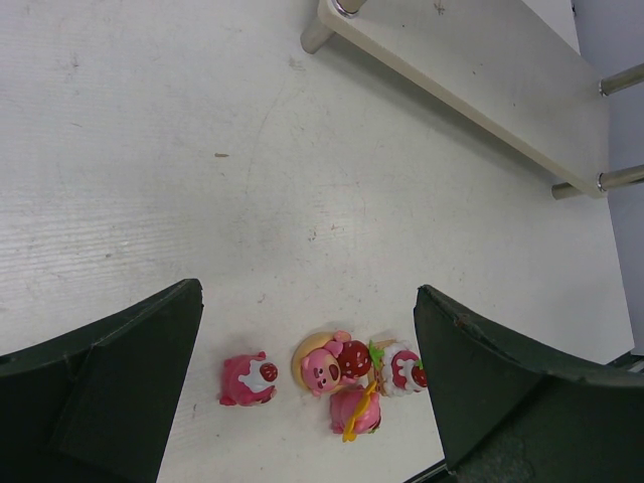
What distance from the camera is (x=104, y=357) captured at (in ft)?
0.274

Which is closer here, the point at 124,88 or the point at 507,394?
the point at 507,394

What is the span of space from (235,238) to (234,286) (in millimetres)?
41

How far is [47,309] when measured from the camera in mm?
267

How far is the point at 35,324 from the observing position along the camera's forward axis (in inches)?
10.34

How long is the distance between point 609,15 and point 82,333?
0.982 meters

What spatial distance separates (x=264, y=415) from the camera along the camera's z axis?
1.107 ft

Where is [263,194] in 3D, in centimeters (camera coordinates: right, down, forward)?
(-5.2, -4.7, 36.1)

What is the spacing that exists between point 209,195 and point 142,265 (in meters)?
0.079

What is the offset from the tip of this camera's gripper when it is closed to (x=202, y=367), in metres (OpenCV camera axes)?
(-0.089, 0.080, 0.166)

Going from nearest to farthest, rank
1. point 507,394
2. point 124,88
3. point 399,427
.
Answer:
point 507,394 < point 124,88 < point 399,427

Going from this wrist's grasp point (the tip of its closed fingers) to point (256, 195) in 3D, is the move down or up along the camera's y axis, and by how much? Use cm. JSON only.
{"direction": "up", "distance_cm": 6.2}

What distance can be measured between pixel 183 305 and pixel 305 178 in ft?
0.886

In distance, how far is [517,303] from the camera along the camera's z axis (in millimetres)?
538

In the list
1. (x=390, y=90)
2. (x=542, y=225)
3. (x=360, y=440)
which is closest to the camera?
(x=360, y=440)

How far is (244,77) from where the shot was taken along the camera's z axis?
0.364 metres

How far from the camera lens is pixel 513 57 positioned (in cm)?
48.5

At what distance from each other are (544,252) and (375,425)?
0.410 m

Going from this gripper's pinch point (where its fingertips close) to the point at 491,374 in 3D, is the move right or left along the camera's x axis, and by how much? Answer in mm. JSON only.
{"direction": "right", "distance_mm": 41}

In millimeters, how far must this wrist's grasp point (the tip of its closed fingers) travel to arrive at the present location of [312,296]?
228

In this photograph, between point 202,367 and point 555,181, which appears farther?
point 555,181

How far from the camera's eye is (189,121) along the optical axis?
0.333m

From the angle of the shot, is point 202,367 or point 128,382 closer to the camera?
point 128,382

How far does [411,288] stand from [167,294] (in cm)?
35.0

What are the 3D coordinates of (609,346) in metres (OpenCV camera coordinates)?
(0.488, 0.169, 0.658)

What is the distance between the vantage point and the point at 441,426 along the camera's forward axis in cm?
11.6

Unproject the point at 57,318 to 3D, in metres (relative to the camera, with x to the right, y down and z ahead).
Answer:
(-0.180, 0.050, 0.269)
